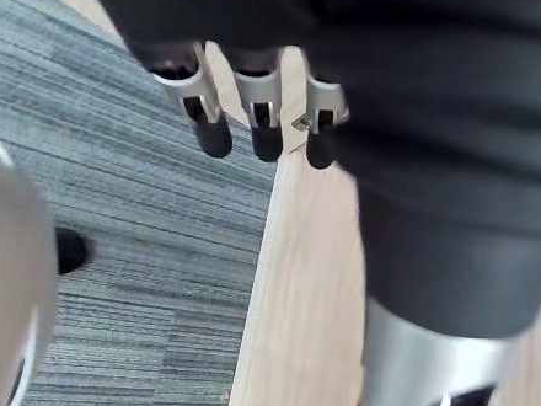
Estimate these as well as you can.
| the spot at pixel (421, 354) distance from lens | 0.061 metres |
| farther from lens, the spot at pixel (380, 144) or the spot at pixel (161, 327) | the spot at pixel (161, 327) |
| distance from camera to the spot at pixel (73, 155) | 0.576 metres |
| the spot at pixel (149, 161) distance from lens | 0.614 metres |
